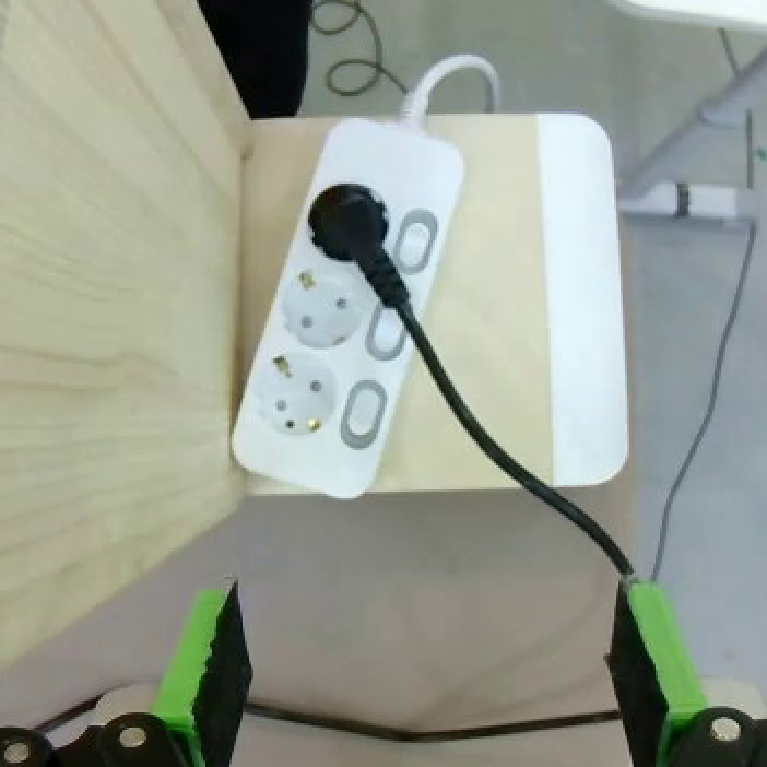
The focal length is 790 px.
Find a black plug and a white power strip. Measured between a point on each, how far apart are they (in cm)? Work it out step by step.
Black plug: at (346, 215), depth ≈ 34.6 cm
White power strip: at (335, 352), depth ≈ 36.5 cm
Gap across the image ≈ 6.1 cm
Depth gap = 36.5 - 34.6 = 1.9 cm
Straight-line distance = √(gap across the image² + depth gap²) = √(6.1² + 1.9²) = 6.4 cm
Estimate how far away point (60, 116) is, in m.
0.16
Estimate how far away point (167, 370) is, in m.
0.26
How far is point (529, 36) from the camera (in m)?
1.41
